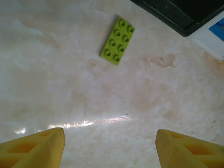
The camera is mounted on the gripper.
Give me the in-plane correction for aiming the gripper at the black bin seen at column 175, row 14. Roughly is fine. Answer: 4 inches to the right and 3 inches up
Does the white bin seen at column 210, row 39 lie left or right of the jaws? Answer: right
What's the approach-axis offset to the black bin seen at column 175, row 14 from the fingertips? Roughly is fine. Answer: 6 inches
